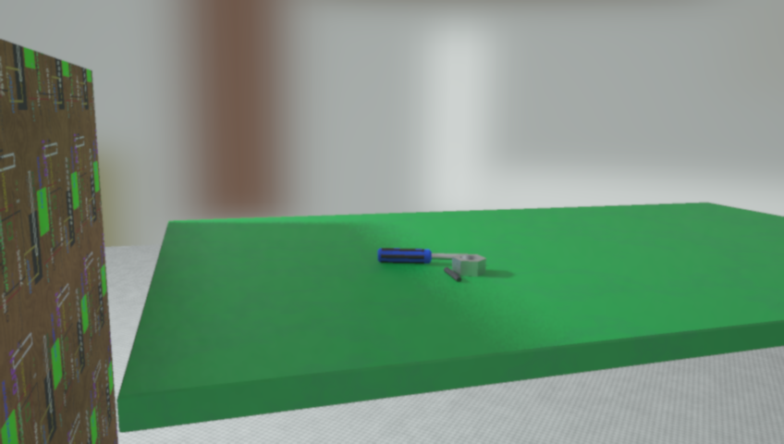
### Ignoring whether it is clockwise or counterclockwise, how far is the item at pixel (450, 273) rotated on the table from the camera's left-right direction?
About 76 deg.

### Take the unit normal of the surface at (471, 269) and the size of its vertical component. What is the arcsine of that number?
About 0 deg.

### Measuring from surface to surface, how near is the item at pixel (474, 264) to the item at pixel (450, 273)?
About 0.4 centimeters.

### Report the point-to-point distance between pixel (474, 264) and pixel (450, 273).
About 3.4 centimeters.

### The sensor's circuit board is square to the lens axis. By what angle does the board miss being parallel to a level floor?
About 80 deg.

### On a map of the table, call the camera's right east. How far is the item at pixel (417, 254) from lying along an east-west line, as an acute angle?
About 1 deg.

